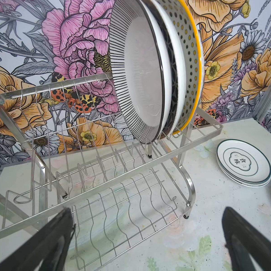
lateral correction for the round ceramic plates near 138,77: 0.6 inches to the left.
